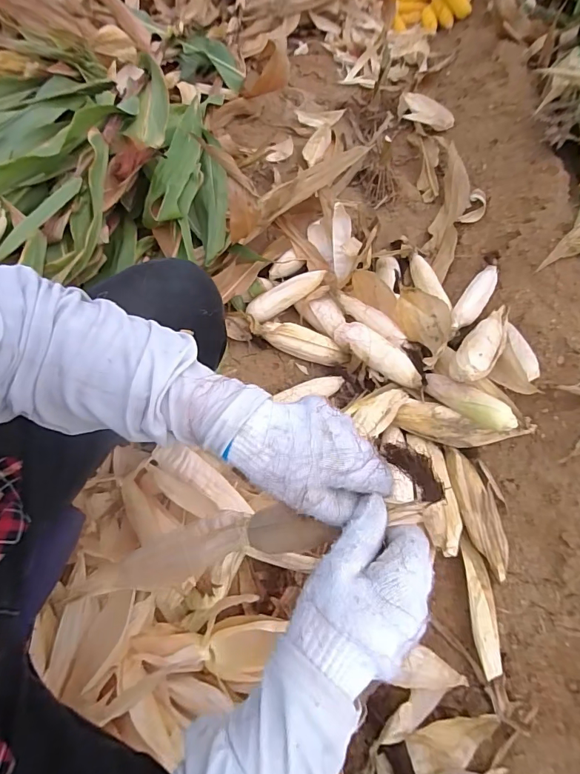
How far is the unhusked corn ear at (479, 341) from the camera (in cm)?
85.7
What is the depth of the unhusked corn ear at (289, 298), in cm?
94.6
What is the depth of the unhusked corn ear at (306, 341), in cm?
91.5
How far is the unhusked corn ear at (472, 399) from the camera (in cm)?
79.5
